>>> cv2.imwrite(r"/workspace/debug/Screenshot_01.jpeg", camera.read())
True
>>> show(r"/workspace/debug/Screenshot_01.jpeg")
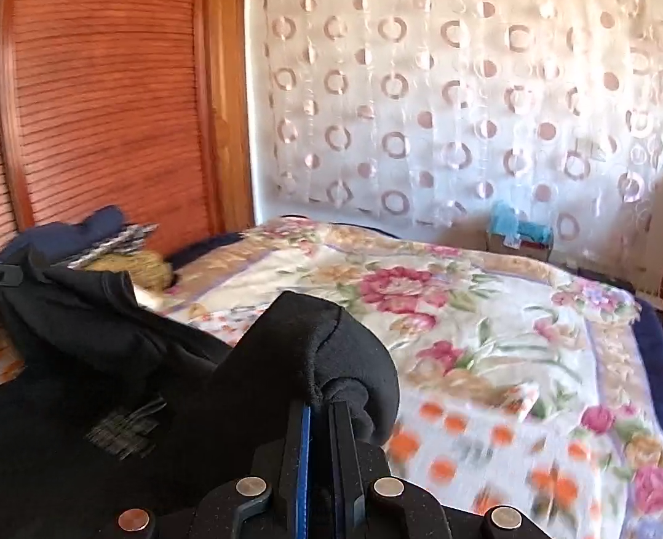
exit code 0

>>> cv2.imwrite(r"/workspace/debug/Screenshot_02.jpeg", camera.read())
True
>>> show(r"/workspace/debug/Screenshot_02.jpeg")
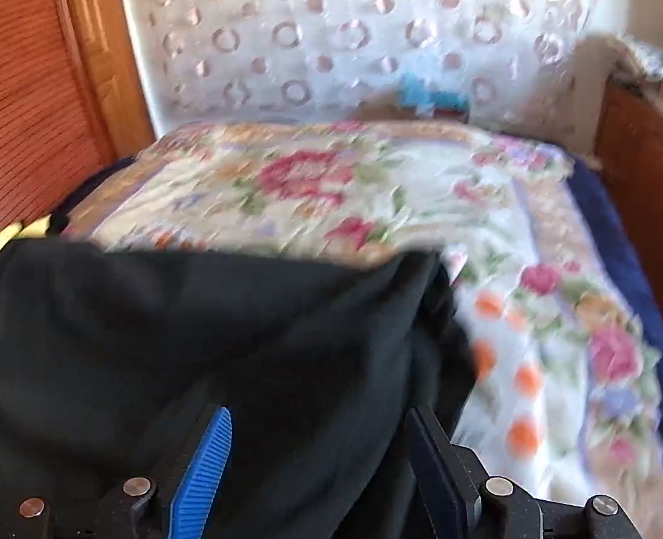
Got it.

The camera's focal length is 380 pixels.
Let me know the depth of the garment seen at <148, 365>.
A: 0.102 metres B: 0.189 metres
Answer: B
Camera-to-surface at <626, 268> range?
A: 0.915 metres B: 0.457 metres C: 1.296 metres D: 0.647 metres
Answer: D
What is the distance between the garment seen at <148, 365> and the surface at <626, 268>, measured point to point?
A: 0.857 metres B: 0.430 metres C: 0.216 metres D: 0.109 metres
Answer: A
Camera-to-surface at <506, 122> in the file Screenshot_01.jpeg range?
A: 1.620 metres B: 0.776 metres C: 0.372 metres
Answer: A
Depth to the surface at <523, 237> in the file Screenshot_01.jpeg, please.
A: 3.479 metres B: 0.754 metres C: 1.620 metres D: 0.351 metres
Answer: C
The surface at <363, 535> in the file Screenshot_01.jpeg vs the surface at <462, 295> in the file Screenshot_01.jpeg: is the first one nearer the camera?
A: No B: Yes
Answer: B
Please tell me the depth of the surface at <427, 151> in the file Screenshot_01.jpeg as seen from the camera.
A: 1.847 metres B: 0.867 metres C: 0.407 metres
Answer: A
